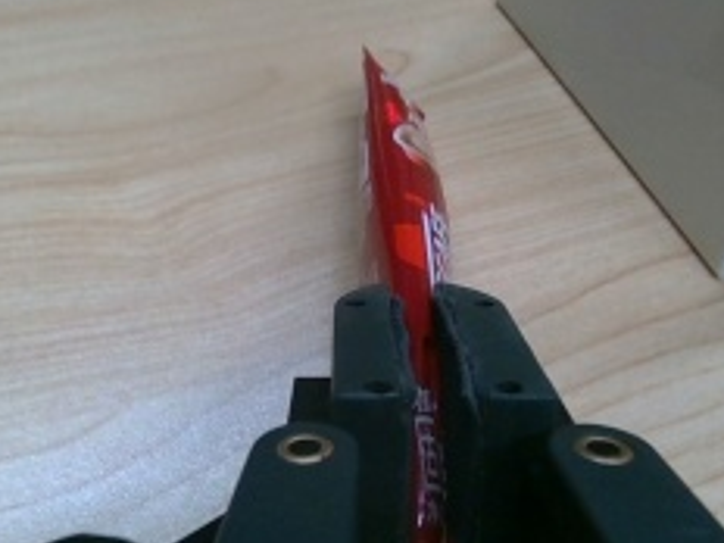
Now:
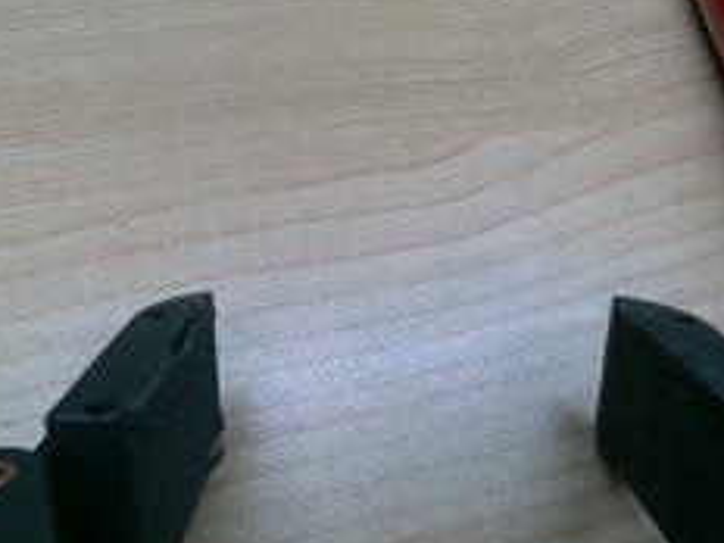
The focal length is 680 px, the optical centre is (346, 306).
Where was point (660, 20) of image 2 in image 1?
[321, 243]
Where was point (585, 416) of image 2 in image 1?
out of view
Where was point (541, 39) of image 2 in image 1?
[202, 275]
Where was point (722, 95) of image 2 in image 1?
hidden
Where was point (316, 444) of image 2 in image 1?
out of view
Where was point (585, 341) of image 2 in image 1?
out of view
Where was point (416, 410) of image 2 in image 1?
out of view
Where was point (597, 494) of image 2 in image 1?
out of view
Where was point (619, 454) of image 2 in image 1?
on the gripper
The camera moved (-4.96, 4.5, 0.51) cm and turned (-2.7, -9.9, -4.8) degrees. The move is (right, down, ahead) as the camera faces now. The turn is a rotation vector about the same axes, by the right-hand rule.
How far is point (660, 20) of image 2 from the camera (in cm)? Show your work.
Match in image 1: (321, 243)
Lens distortion: small
With the camera's turn undone = (321, 243) rotated by (2.7, 9.9, 4.8) degrees = (446, 213)
Parallax in x = 446 - 660 = -214 px
Pixels from centre = 446 - 346 = 100 px
Depth = (focal length * move right - pixels from centre * move ahead) / parallax = (680 * (-4.96) - 100 * 0.51) / (-214) = (-3372.8 - 51) / (-214) = -3423.8 / (-214) = 16.0 cm
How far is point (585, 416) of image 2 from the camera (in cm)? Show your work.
Match in image 1: out of view, so can't triangulate
Estimated depth: about 11.0 cm
